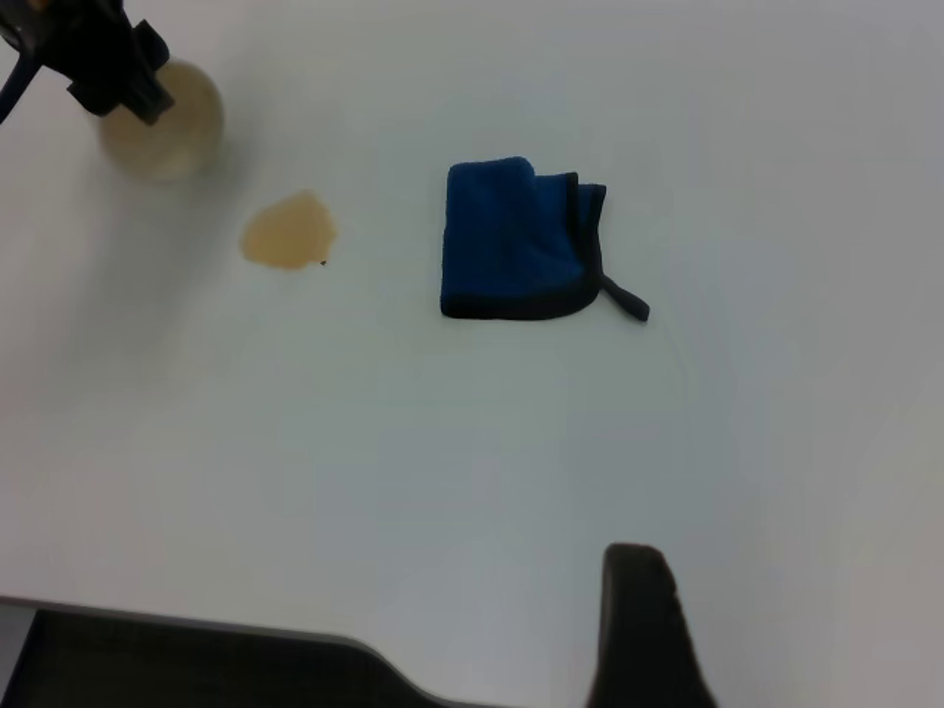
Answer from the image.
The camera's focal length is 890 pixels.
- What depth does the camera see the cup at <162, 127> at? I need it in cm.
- 62.0 cm
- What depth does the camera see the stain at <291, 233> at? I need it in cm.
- 61.4 cm
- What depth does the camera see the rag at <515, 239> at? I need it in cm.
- 59.1 cm
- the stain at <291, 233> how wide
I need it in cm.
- 6.5 cm
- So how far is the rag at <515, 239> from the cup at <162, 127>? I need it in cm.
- 25.5 cm
